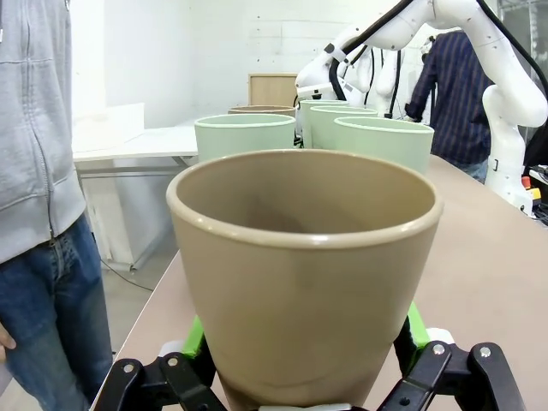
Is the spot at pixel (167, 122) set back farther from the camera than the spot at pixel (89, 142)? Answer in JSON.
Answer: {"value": true}
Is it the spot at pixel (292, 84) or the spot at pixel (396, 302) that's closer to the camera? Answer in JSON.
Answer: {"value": "spot at pixel (396, 302)"}
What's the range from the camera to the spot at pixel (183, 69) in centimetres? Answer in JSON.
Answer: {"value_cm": 283.3}
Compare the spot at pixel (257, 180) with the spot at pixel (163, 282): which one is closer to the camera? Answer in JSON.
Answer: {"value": "spot at pixel (257, 180)"}
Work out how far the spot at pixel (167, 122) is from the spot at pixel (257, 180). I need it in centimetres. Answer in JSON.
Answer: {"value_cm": 267.5}
